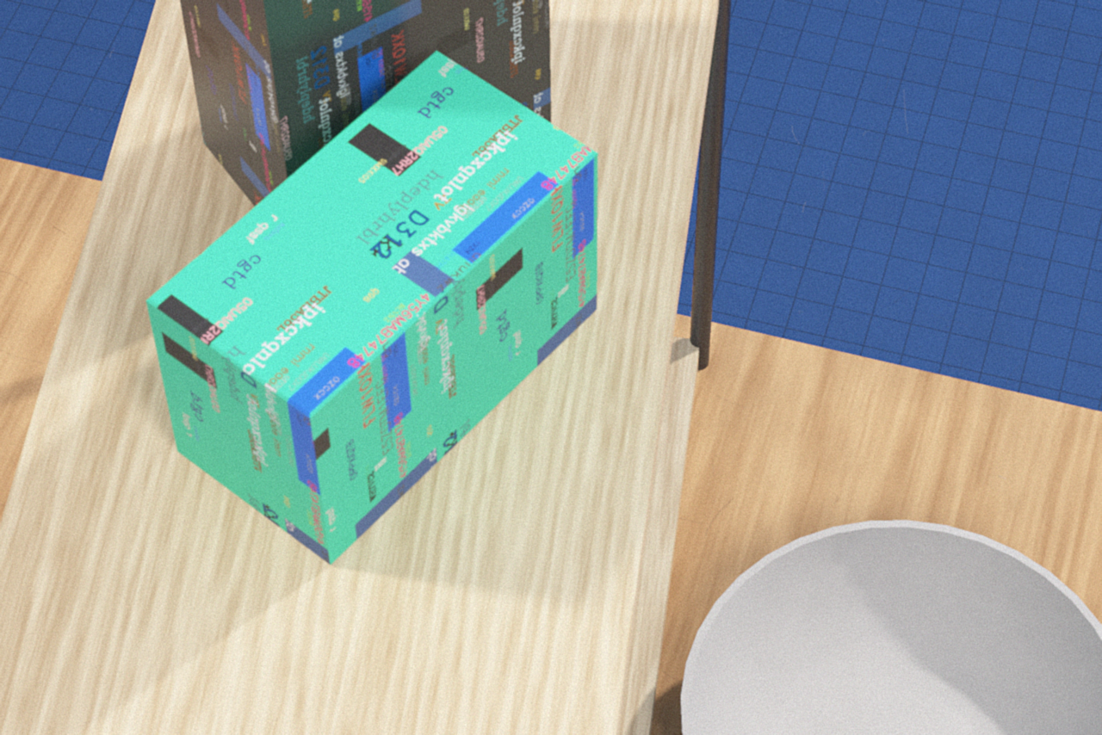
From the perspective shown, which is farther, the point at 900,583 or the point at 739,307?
the point at 739,307

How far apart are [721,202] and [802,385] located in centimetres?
111.4

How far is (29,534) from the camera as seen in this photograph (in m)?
0.82

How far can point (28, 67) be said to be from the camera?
2.33 m

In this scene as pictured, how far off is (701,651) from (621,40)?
8.86 inches

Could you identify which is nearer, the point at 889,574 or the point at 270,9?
the point at 270,9

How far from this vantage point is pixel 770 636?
103.3cm

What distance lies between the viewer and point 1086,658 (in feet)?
3.31

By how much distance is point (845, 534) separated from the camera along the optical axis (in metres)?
1.03

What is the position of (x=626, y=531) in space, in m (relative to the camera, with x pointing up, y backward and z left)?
(-0.048, -0.817, -0.022)

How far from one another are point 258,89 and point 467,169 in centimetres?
7.2

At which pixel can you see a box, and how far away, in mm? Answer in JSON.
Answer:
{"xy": [379, 303], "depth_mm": 772}

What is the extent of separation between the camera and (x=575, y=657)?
31.20 inches

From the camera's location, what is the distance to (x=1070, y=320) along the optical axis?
2.16m

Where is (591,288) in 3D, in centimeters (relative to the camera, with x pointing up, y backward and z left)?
(2.4, -85.2, -1.2)

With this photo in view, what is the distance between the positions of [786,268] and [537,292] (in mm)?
1386

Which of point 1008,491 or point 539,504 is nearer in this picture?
point 539,504

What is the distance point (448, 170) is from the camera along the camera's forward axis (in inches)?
31.48
